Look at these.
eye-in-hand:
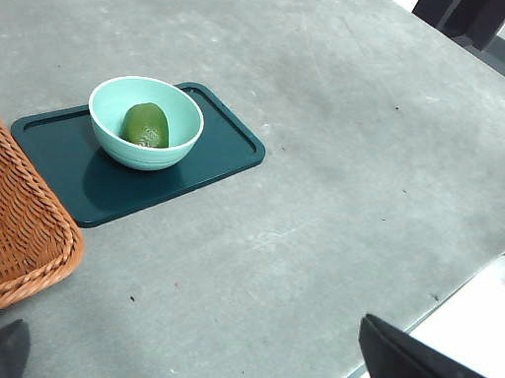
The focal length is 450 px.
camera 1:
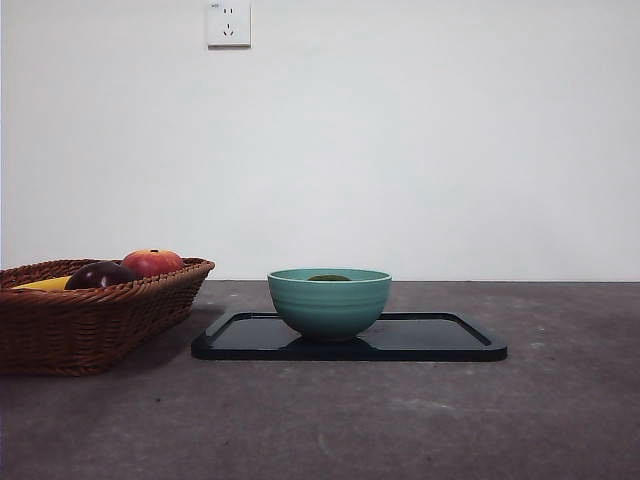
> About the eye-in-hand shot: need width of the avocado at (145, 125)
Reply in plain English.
Width-wise, the avocado at (145, 125) comes in at 2 in.
